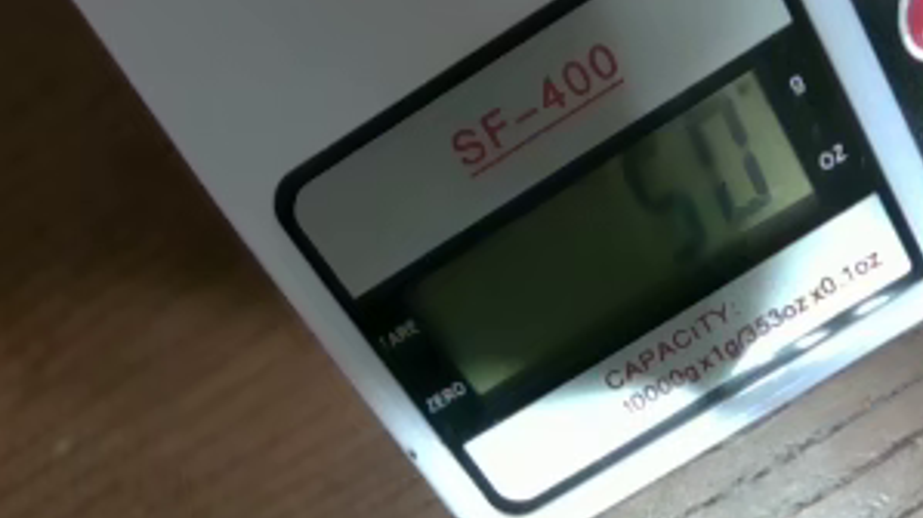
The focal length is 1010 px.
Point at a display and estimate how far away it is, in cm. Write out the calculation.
Position in the image: (646, 232)
Opposite edges: (451, 353), (789, 142)
Apparent size = √((789 − 451)² + (353 − 142)²) = 398 px
Actual size ≈ 5.2 cm
Distance from the camera = focal length × actual size / apparent size = 1010 × 5.2 / 398 = 13.2 cm
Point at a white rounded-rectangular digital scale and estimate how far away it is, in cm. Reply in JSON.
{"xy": [631, 103], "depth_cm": 12.4}
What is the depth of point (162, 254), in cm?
14.6
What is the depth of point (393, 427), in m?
0.136
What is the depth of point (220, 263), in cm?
14.7
